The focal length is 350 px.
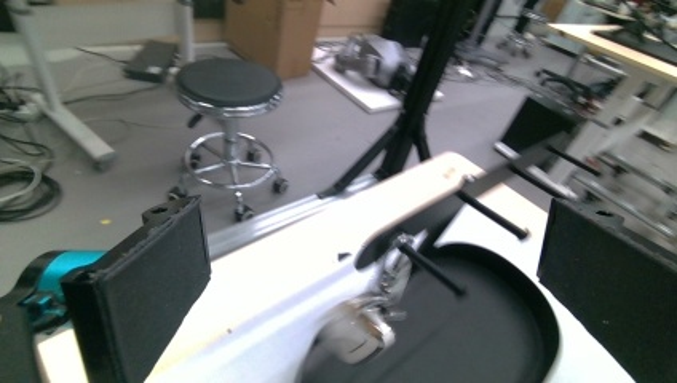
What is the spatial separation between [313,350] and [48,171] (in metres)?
1.389

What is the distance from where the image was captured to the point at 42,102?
1.406 meters

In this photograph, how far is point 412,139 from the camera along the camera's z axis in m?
1.391

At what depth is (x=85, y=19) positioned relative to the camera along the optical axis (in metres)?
1.310

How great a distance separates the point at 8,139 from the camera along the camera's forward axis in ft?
4.184

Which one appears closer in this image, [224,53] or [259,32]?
[259,32]

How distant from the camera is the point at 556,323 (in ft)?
1.143

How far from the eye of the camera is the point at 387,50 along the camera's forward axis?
2220mm

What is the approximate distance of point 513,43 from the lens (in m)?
3.763

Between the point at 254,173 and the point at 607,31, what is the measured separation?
1.786m

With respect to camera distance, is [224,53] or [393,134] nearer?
[393,134]

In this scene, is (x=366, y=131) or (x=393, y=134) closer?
(x=393, y=134)

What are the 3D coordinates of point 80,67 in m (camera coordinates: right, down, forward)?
(-1.332, -0.639, 1.772)

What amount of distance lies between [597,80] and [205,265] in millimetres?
4121

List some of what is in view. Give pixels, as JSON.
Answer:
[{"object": "metal utensil", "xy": [368, 324]}]

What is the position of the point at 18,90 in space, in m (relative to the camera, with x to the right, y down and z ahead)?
(-1.359, -0.431, 1.461)

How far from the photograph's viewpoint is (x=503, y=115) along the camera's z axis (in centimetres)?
247.3

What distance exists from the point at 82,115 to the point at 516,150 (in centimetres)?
217.5
